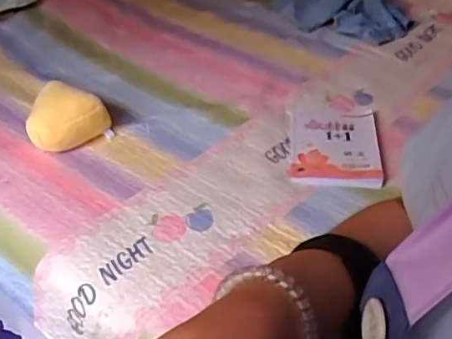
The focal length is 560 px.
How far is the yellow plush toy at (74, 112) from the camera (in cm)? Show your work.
Edges: (25, 122), (112, 122)
Actual span ≈ 21.0 cm
Span in pixels = 112 - 25 = 87 px
Depth = focal length × actual span / span in pixels = 560 × 21.0 / 87 = 135.2 cm
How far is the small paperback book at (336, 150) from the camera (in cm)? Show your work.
Edges: (290, 146), (379, 146)
Actual span ≈ 21.9 cm
Span in pixels = 379 - 290 = 89 px
Depth = focal length × actual span / span in pixels = 560 × 21.9 / 89 = 137.8 cm
